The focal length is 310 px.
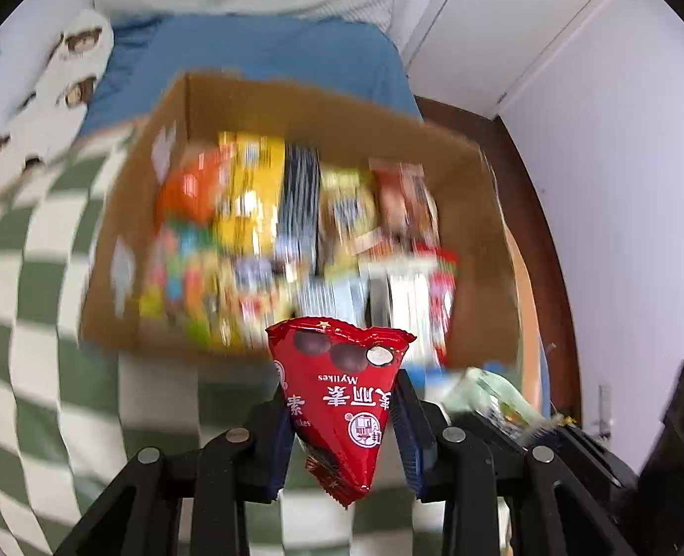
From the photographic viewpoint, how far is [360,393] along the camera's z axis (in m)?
0.093

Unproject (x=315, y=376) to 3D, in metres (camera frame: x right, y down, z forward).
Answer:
(-0.009, 0.032, 0.097)

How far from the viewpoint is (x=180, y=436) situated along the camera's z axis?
232 mm

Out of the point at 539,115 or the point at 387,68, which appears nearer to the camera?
the point at 387,68

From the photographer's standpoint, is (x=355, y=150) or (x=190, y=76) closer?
(x=190, y=76)

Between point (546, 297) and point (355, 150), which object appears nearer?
point (355, 150)

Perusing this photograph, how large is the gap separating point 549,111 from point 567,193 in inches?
19.60

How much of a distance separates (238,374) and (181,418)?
0.073 m

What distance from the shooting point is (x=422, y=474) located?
6.4cm

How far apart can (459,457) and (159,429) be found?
0.914 feet

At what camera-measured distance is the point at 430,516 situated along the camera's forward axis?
269mm

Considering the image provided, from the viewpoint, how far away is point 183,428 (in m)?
0.235

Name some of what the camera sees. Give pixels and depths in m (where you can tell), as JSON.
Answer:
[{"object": "checkered tablecloth", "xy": [34, 338]}, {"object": "cardboard box", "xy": [469, 170]}, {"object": "red chocolate packet", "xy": [341, 397], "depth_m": 0.092}]

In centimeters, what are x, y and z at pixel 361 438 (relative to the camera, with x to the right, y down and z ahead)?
(0.6, 4.8, 8.4)

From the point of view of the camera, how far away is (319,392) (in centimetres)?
9.3

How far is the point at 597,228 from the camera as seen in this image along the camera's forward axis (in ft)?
4.021

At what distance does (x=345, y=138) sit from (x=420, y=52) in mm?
1459

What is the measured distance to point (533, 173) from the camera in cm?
156.9
